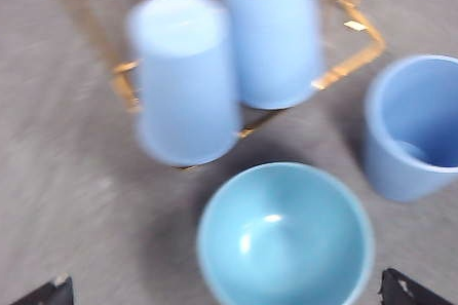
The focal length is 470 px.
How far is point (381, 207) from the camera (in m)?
0.392
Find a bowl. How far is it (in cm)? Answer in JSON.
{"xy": [285, 239], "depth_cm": 37.6}
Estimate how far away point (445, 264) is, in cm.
37.0
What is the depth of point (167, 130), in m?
0.343
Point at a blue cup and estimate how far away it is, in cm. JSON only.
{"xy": [439, 116], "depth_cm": 35.4}
